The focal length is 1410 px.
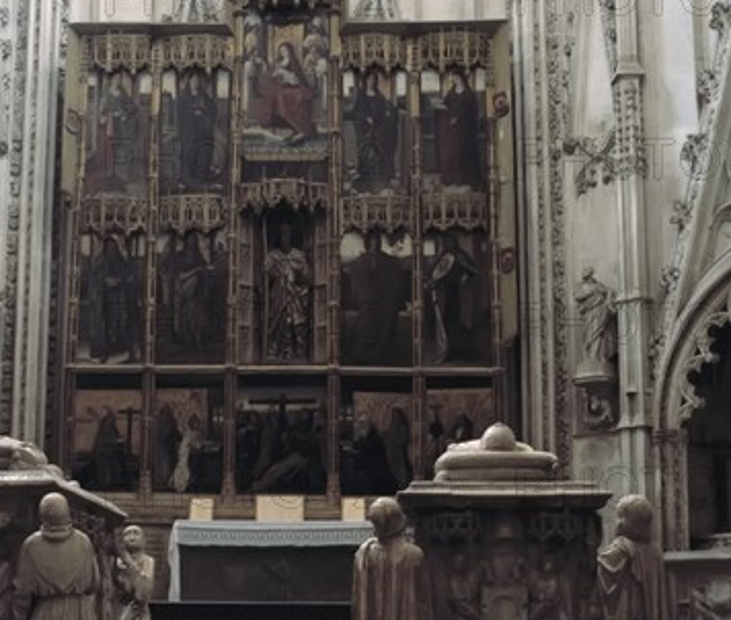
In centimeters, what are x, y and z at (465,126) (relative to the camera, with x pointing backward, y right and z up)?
(-1733, 122, 225)

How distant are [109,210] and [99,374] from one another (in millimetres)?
2005

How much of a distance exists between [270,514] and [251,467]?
2.55 ft

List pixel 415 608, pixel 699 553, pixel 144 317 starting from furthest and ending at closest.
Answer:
pixel 144 317, pixel 699 553, pixel 415 608

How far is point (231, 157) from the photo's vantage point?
17.3 meters

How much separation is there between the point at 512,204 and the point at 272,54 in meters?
3.61

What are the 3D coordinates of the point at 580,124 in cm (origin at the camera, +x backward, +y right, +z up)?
(-1687, 255, 221)

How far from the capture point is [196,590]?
1451 centimetres

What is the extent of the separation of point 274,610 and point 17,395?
533 centimetres

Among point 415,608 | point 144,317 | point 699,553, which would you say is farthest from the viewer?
point 144,317

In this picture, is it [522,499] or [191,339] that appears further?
[191,339]

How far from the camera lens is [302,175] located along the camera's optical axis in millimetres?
17302

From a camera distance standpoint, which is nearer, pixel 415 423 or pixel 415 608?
pixel 415 608

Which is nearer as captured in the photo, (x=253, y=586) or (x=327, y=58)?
(x=253, y=586)

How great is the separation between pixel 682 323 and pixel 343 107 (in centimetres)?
512

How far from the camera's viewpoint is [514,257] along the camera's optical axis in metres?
16.7

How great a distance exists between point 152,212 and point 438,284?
140 inches

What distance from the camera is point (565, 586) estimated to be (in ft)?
25.9

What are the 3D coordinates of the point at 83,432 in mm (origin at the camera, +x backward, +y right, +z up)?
(-16373, -3313, -1434)

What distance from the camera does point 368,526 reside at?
14761 mm

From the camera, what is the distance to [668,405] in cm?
1506

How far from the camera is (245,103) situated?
1749 centimetres

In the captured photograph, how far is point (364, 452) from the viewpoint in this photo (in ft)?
54.2
